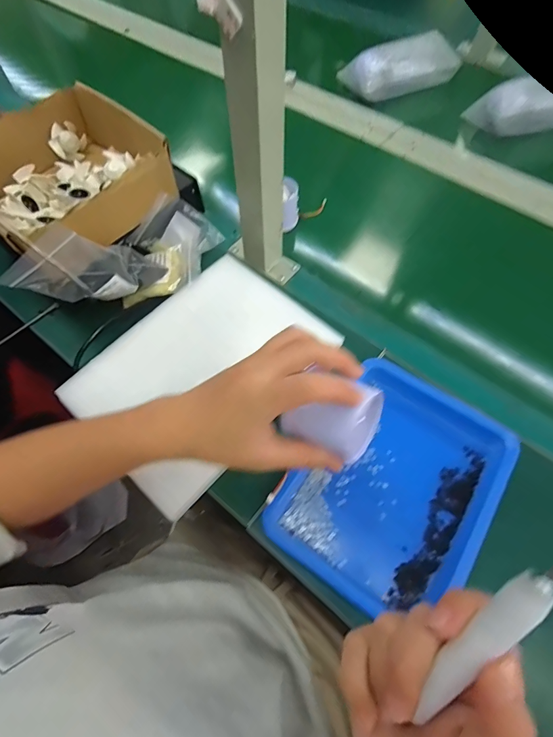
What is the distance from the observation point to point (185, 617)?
32.6cm

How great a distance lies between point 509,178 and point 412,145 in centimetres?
17.2

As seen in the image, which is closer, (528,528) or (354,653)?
(354,653)

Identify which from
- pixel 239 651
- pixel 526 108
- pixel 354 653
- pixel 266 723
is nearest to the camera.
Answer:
pixel 354 653

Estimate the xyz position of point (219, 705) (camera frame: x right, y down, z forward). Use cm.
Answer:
(-3.9, 23.0, 25.5)

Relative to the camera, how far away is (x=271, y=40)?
0.292 meters

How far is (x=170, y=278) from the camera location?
0.470 m

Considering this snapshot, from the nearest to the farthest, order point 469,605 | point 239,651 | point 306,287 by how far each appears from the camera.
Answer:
1. point 469,605
2. point 239,651
3. point 306,287

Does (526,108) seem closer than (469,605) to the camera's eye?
No

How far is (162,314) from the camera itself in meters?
0.441

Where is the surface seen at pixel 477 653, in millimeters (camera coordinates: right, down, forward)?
(84, 120, 157)

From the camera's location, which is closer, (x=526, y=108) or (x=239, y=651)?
(x=239, y=651)

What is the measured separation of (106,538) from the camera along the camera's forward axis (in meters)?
1.063

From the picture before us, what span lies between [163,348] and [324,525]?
26.8cm

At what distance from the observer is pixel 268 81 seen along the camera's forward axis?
314mm

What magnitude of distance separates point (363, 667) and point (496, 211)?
76.9 centimetres

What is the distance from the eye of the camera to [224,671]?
291 mm

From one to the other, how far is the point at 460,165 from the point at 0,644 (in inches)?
31.57

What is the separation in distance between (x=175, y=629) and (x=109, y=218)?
16.32 inches

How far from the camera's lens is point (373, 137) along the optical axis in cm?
65.8

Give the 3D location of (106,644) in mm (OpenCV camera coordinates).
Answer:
(-108, 175, 238)

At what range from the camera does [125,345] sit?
0.428 m

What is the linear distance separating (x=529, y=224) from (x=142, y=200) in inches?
25.84
